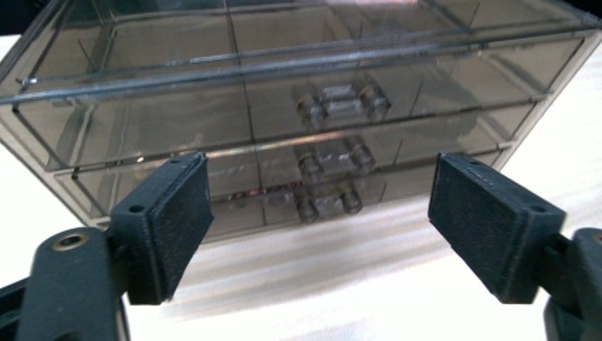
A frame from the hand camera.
Query: What depth does the camera see pixel column 19, row 206 at, in meters? Digits only.
Result: 0.190
Query: camera to pixel column 483, row 95 distance pls
In meters, please. Digits only.
Result: 0.142
Query: Quick one: pixel column 342, row 154 or pixel column 445, row 260, which is farther out from the camera?
Result: pixel column 445, row 260
Query: How long would a straight line from the pale tabletop at pixel column 355, row 283 to pixel column 483, row 95 be, in meters? Digits only.
Result: 0.112
Query: Please tell me the depth of the pale tabletop at pixel column 355, row 283 as seen from the camera. In meters, please. Digits only.
Result: 0.163
Query: From the camera, how far is pixel column 571, row 107, in meters? Digits only.
Result: 0.268
Query: i need the depth for pixel column 301, row 192
In meters, please. Digits only.
Result: 0.162
Query: Where along the depth axis is pixel column 97, row 44, counting from the camera, in meters? Digits only.
Result: 0.161
